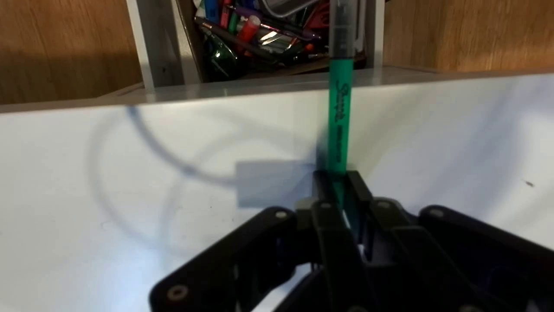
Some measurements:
Judging by eye, the green pen located at x=339, y=117 is 155 millimeters from the camera.
The spot at x=353, y=176 lies at a distance from the green pen located at x=339, y=117 of about 30 millimeters.
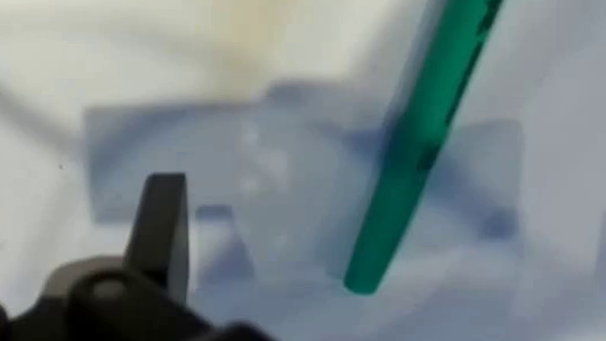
Judging by eye, the green pen located at x=444, y=84 is 174 millimeters from the camera.
The spot at x=518, y=259 lies at a distance from the green pen located at x=444, y=84 of about 54 millimeters.
